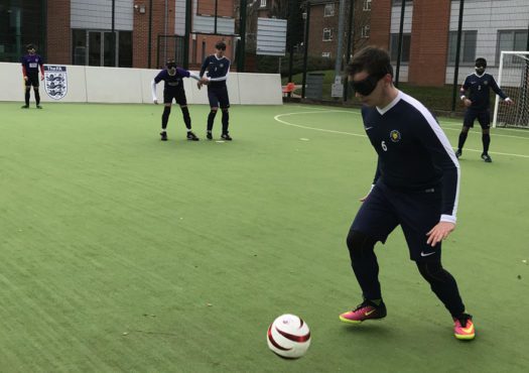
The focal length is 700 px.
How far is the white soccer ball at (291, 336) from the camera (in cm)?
357.0
